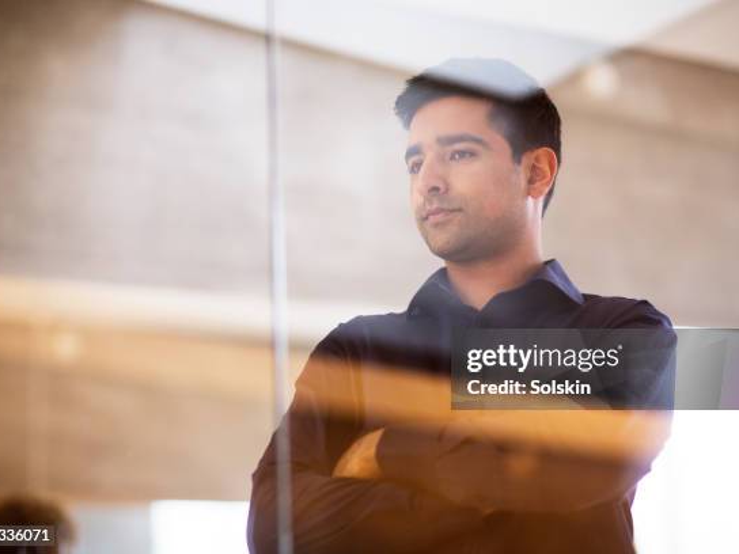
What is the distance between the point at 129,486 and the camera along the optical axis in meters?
2.38

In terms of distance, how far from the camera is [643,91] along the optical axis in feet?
8.40

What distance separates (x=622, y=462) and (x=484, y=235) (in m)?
0.55

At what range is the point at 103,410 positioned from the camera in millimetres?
2436

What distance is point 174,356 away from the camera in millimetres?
2560

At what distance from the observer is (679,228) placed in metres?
2.44

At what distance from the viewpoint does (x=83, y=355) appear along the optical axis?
2.46 m

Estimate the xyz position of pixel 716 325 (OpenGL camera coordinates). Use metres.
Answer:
(0.76, -0.11, -2.31)

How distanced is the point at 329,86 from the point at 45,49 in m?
0.74

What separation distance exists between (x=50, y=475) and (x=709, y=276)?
155 cm

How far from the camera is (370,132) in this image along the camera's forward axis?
2.46 m

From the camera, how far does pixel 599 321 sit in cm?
226

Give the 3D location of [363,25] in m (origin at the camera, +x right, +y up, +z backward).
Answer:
(-0.01, 0.61, -2.59)

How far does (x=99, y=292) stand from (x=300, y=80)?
0.71 metres

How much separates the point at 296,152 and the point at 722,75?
3.53 ft

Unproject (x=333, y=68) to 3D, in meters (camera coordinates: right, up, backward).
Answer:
(-0.09, 0.50, -2.56)

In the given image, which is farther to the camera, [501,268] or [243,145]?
[243,145]

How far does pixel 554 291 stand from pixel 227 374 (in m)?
0.79

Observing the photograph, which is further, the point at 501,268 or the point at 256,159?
the point at 256,159

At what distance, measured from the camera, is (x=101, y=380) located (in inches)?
97.0
